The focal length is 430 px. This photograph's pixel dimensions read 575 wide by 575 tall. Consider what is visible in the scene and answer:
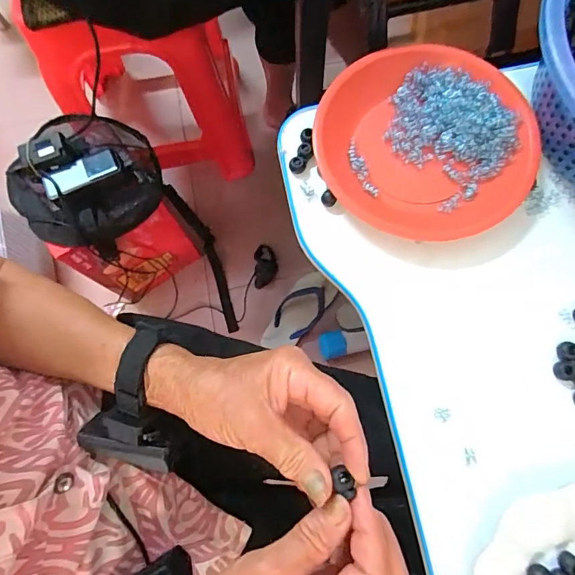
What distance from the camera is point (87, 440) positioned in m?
0.307

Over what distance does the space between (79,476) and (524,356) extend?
0.361 meters

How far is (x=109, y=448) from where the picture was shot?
30.4cm

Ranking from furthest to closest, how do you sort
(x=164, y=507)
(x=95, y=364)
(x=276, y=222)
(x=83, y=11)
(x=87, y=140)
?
(x=276, y=222)
(x=87, y=140)
(x=83, y=11)
(x=164, y=507)
(x=95, y=364)

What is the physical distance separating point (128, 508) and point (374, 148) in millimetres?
382

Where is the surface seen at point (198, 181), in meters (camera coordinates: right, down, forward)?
(-0.234, -0.280, 1.123)

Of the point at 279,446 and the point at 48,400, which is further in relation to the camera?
the point at 48,400

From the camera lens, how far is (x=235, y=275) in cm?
102.5

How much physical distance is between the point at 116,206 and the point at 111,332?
467mm

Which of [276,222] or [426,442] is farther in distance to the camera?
[276,222]

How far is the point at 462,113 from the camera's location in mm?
387

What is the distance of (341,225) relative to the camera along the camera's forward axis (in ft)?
1.295

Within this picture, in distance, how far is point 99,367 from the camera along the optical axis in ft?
1.039

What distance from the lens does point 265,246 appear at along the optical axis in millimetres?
1044

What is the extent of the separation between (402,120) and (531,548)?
0.367 metres

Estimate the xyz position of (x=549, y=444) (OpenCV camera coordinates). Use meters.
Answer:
(0.203, 0.122, 0.330)

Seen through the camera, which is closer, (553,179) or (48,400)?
(48,400)

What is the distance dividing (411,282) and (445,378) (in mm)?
87

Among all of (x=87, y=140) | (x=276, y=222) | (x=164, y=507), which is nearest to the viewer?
(x=164, y=507)

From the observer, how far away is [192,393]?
0.881 feet

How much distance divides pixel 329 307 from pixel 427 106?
24.74 inches

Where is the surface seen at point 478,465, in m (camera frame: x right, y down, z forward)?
(0.147, 0.137, 0.327)

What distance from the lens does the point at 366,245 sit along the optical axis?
1.289 feet
